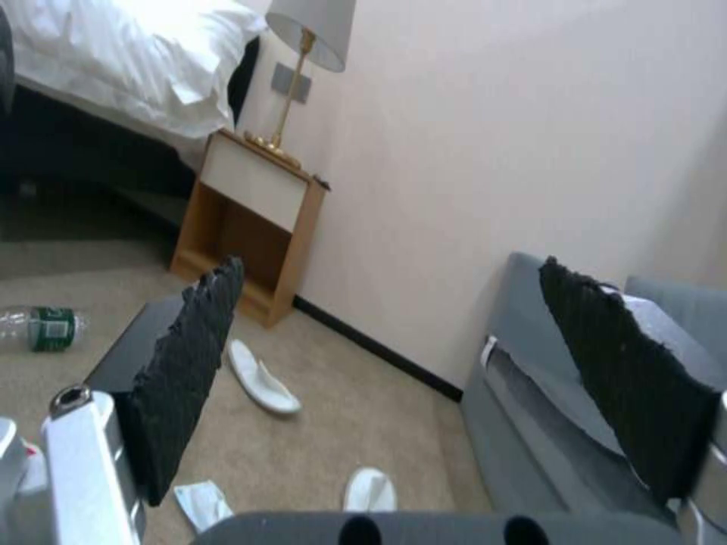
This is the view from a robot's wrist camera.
distance camera to the green-labelled bottle @ x=42, y=328 - 0.67 meters
pixel x=34, y=412 depth (from camera) - 0.57 meters
deeper object, pixel x=300, y=230 vs pixel x=391, y=241 - pixel x=391, y=241
